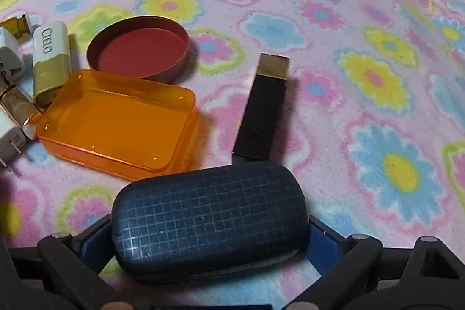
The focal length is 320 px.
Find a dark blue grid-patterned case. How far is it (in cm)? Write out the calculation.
Position in the image: (210, 219)
Endpoints: (200, 170), (218, 275)
Span in pixels = sqrt((218 - 200)**2 + (275 - 170)**2) = 107 px
Actual span ~ 4.2 cm
Depth = focal length * actual span / span in pixels = 320 * 4.2 / 107 = 12.6 cm
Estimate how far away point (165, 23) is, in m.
0.23
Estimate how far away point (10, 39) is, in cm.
20.0
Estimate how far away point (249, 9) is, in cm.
26.3
